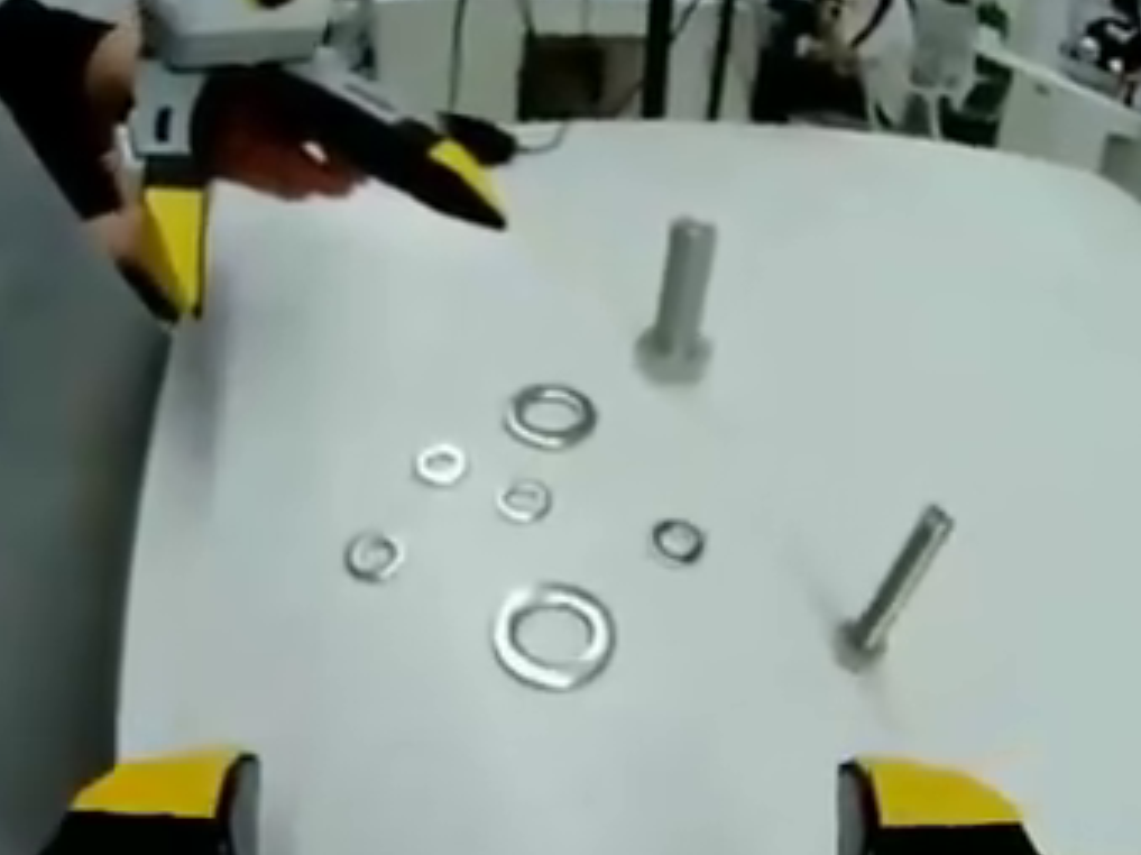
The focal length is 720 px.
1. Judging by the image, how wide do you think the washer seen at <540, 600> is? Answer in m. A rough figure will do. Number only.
0.04
